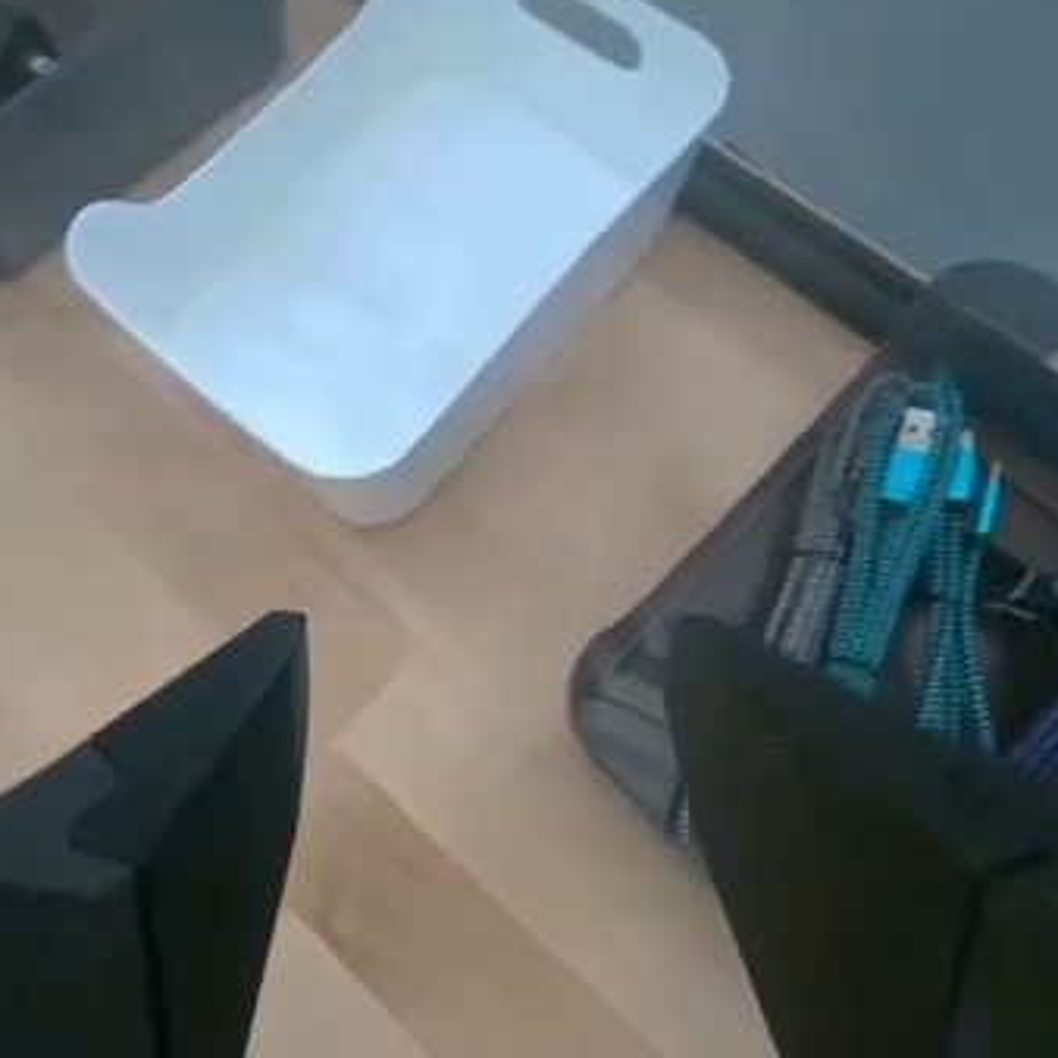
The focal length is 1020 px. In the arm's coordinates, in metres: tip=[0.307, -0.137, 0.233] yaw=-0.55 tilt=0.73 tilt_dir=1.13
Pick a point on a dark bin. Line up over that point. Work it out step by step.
Dark bin: at (1015, 605)
Where the gripper would land: (485, 815)
Gap right in the picture ≈ 0.171 m
Gap up in the picture ≈ 0.062 m
Picture right, in the arm's axes = (cos(yaw), sin(yaw)) = (cos(-0.55), sin(-0.55)) = (0.853, -0.523)
Picture up, in the arm's axes = (-sin(yaw), cos(yaw)) = (0.523, 0.853)
Move = gap right · picture right + gap up · picture up = 0.171 · (0.853, -0.523) + 0.062 · (0.523, 0.853) = (0.178, -0.037) m
Goal = tip + move = (0.307, -0.137) + (0.178, -0.037) = (0.485, -0.174) m
Length of the move = √(0.178² + (-0.037)²) = 0.182 m
Lined up before the move (within 0.02 m)? 0.182 ≥ 0.02, so no
